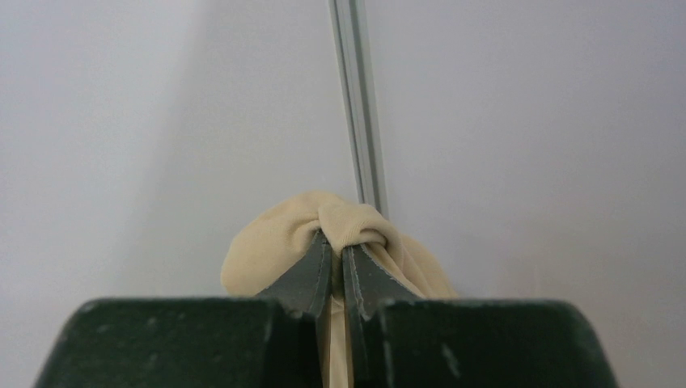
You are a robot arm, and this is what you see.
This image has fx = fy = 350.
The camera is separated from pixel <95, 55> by 13.4 inches.
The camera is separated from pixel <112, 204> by 15.2 inches.
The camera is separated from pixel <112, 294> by 16.2 inches.
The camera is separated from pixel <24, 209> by 13.9 inches.
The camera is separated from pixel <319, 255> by 4.3 inches.
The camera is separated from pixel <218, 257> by 17.8 inches.
